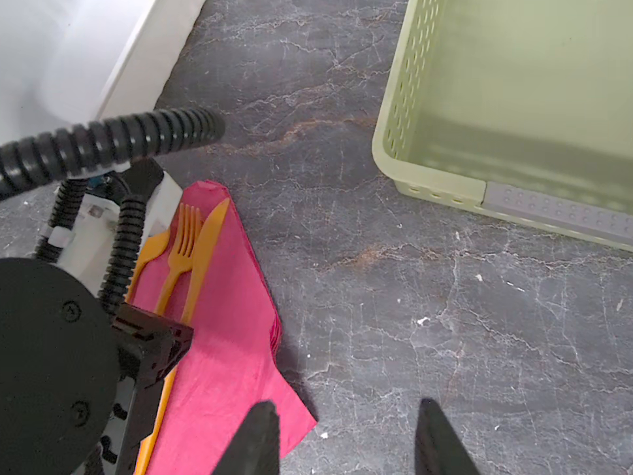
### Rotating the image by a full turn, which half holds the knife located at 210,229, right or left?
Left.

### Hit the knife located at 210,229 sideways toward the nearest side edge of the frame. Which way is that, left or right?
Left.

